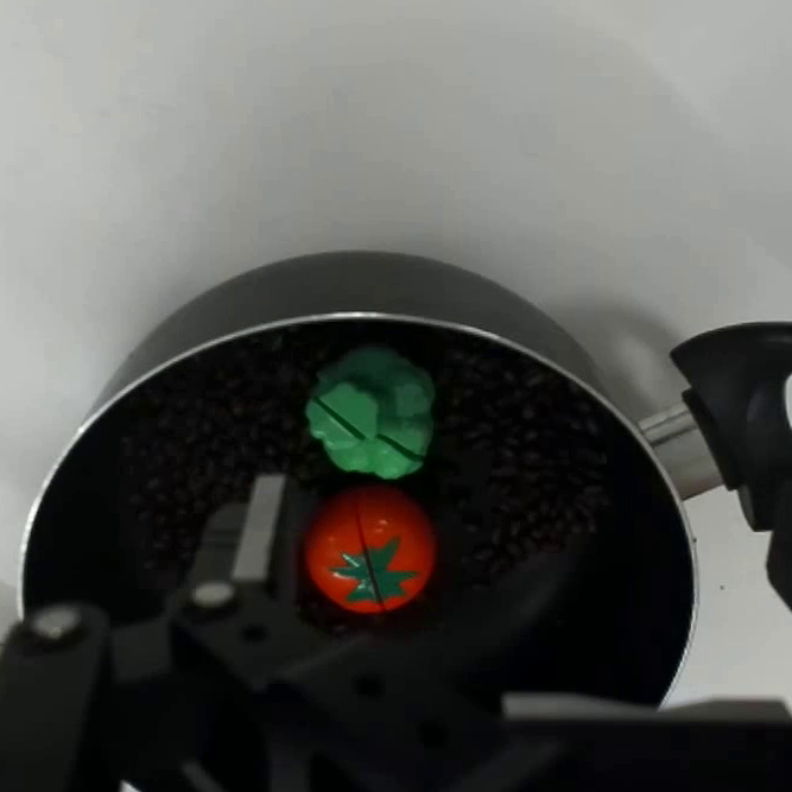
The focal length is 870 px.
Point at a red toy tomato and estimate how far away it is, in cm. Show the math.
Pixel: (369, 543)
Endpoints: (325, 503), (416, 595)
Size in the image = √((416 − 325)² + (595 − 503)²) = 129 px
Actual size ≈ 5.7 cm
Distance = focal length × actual size ÷ size in the image = 870 × 5.7 ÷ 129 = 38.4 cm
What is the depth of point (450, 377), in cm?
37.3
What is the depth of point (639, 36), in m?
0.330
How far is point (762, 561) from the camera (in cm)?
43.3
